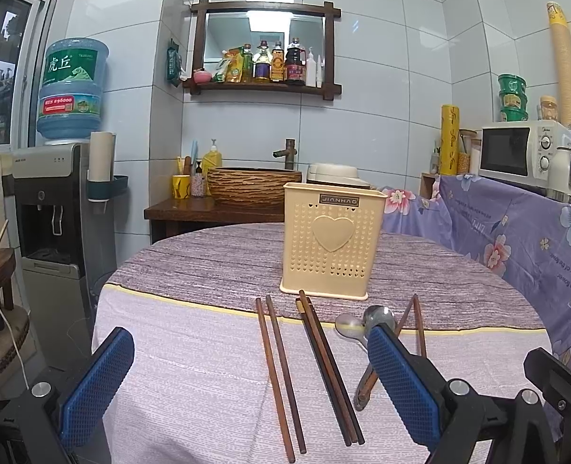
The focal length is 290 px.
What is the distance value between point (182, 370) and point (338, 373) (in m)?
0.147

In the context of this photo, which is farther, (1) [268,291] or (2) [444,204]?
(2) [444,204]

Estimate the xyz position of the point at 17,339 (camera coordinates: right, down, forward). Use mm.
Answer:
(-498, 201, 345)

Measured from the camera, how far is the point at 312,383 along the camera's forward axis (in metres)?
0.241

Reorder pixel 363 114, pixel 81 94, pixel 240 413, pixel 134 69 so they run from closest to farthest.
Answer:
pixel 240 413 < pixel 81 94 < pixel 134 69 < pixel 363 114

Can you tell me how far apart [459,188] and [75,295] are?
62.17 inches

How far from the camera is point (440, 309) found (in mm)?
389

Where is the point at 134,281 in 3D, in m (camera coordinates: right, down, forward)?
(-0.231, 0.076, 0.400)

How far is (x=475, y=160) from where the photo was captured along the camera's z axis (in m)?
1.124

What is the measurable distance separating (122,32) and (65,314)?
1.155 metres

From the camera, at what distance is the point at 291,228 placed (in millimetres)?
398

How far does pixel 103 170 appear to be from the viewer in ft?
2.614

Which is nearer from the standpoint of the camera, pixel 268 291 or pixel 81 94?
pixel 268 291

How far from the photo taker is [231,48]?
1.274 metres

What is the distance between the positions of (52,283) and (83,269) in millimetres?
154

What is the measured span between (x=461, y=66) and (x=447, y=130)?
472 millimetres

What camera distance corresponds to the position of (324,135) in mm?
1401

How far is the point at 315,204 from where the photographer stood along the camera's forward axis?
385 millimetres

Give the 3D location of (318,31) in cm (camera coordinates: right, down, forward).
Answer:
(20.3, -105.2, 126.8)

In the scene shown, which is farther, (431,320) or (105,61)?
(105,61)

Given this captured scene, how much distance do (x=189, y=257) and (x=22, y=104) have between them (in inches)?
40.54

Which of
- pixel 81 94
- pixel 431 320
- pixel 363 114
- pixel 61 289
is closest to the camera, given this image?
pixel 431 320

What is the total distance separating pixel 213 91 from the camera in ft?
4.319
